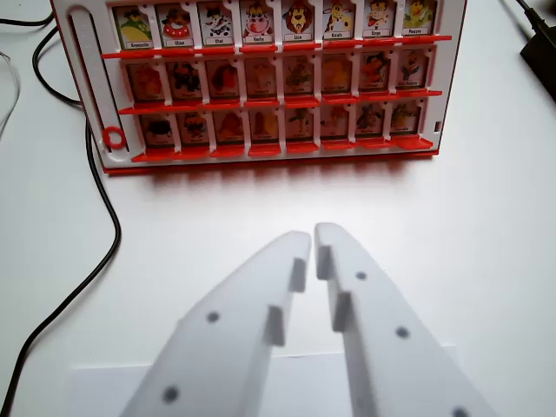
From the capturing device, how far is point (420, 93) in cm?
24.4

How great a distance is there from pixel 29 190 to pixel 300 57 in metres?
0.27

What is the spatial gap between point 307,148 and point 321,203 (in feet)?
0.17

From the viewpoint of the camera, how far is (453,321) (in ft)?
0.77

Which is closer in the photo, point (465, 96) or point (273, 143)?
point (273, 143)

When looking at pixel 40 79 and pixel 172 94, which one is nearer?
pixel 172 94

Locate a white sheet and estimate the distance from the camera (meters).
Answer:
(104, 390), 0.217 meters

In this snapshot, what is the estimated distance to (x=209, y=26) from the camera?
9.17 inches

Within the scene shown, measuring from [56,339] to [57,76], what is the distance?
0.872 ft

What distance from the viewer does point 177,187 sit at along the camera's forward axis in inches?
10.94

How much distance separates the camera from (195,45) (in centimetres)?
23.5

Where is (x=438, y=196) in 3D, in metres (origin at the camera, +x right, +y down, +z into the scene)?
(0.141, -0.003, 0.272)

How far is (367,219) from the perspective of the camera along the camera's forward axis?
0.869ft

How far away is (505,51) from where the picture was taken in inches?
13.08

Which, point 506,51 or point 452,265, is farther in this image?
point 506,51

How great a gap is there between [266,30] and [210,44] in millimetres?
45

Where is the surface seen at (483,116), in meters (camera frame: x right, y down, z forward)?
(0.203, -0.084, 0.303)

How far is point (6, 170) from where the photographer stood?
11.10 inches

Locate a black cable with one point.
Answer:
[117,233]
